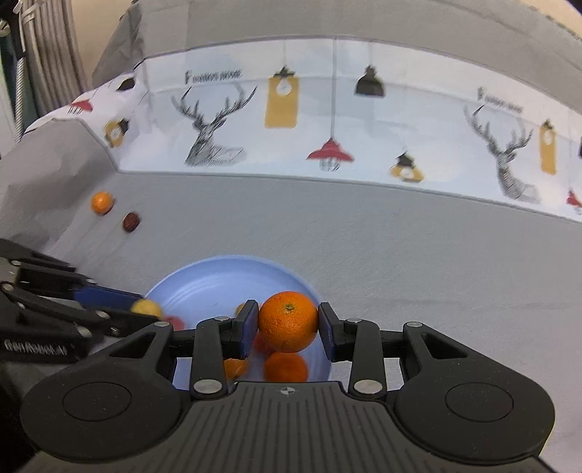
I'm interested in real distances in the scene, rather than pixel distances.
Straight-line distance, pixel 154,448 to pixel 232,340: six centimetres.
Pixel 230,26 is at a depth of forty-two centimetres.
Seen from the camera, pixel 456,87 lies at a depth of forty centimetres.
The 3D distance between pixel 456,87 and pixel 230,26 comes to forty-seven centimetres.
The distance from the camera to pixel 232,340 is nine centimetres.
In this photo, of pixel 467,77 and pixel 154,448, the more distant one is pixel 467,77.
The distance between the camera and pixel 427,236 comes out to thirty-three centimetres.
